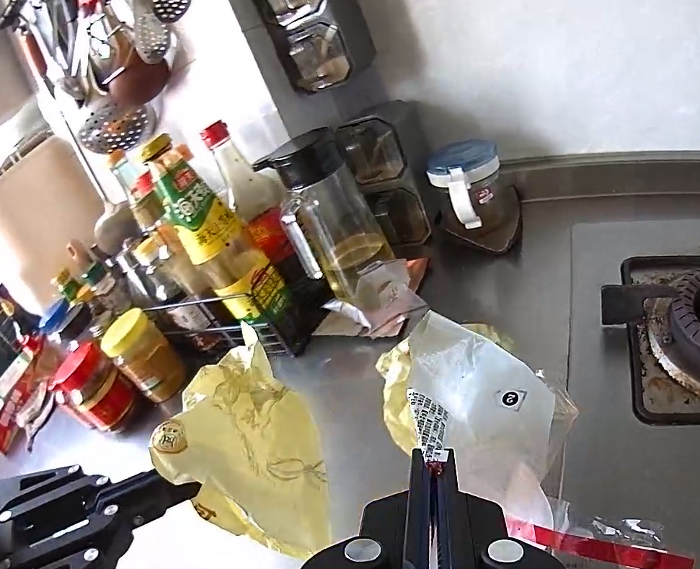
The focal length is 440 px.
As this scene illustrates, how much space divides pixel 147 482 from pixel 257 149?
42.8 centimetres

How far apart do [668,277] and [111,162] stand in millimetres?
652

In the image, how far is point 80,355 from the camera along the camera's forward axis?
49.2 centimetres

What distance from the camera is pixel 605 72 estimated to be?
0.419 metres

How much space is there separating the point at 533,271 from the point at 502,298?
50 mm

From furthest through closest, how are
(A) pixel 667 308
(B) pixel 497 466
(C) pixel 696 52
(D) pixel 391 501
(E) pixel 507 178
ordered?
(E) pixel 507 178, (C) pixel 696 52, (A) pixel 667 308, (B) pixel 497 466, (D) pixel 391 501

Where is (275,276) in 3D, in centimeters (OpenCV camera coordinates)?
(-8.2, -1.0, 47.9)

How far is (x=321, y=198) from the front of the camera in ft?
1.365

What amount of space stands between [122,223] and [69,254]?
15.1cm

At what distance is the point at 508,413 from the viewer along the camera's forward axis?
0.137 metres

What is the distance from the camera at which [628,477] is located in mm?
223

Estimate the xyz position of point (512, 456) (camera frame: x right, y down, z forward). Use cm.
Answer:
(5.3, 5.6, 13.1)

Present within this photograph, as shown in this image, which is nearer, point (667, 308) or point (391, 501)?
point (391, 501)

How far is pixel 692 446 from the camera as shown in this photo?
0.703 feet

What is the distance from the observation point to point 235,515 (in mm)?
182

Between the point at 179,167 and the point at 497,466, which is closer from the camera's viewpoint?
the point at 497,466

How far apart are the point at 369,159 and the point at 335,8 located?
19.0 centimetres

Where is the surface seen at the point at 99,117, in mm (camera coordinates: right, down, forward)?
(-333, -228, 485)

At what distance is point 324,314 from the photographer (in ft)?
1.731

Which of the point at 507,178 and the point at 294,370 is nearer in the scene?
the point at 294,370

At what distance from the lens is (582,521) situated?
0.216m

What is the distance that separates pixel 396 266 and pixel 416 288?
2.27 inches

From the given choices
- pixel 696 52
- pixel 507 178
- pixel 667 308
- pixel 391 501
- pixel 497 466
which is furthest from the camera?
pixel 507 178
